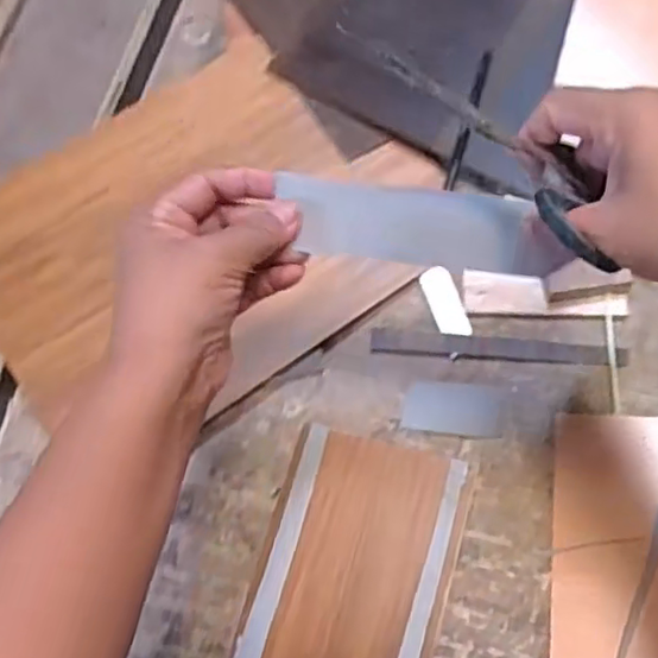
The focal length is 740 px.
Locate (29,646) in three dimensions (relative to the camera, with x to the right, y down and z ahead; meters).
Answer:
(-0.115, 0.127, 0.300)

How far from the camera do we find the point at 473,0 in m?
0.633

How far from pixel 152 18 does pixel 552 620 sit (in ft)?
1.942

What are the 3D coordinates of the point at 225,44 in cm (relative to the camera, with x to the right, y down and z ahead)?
(-7.9, -23.4, 67.3)

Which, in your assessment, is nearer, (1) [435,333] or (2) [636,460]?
(2) [636,460]

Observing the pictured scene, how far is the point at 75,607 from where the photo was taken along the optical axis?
0.311m

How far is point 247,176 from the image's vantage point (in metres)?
0.398

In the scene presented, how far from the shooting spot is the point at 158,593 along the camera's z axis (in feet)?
1.709

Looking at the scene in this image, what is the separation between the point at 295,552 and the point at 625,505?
23.1 cm

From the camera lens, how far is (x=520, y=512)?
0.491 m

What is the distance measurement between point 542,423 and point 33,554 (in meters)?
0.337

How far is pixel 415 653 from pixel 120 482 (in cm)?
25.0

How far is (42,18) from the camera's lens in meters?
0.695

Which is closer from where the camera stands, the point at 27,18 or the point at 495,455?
the point at 495,455

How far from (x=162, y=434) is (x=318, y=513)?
203mm

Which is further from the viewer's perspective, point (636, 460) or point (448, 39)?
point (448, 39)

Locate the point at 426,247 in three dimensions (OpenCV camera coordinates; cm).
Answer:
(5.4, -4.0, 38.5)

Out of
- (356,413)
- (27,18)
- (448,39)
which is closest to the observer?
(356,413)

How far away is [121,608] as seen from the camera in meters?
0.327

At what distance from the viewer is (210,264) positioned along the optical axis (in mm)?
359

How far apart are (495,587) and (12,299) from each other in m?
0.409

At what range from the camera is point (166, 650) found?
505mm

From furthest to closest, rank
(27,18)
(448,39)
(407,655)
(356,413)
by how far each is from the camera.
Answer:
(27,18)
(448,39)
(356,413)
(407,655)
